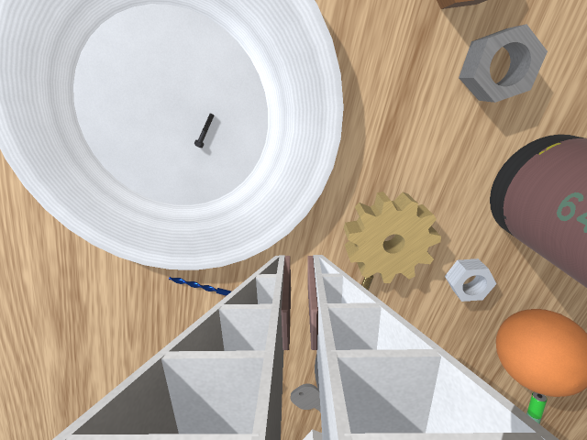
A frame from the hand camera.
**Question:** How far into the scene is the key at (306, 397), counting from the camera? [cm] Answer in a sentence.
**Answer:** In this image, the depth of the key at (306, 397) is roughly 28.2 centimetres.

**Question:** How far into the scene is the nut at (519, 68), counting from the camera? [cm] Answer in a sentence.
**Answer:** In this image, the depth of the nut at (519, 68) is roughly 17.7 centimetres.

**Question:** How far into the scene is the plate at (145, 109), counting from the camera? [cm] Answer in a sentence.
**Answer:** In this image, the depth of the plate at (145, 109) is roughly 18.7 centimetres.

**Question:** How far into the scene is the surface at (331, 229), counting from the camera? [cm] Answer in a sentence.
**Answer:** In this image, the depth of the surface at (331, 229) is roughly 22.3 centimetres.

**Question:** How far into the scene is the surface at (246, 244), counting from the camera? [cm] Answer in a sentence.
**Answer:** In this image, the depth of the surface at (246, 244) is roughly 21.1 centimetres.

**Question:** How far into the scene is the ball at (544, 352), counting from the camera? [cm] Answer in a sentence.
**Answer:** In this image, the depth of the ball at (544, 352) is roughly 20.9 centimetres.

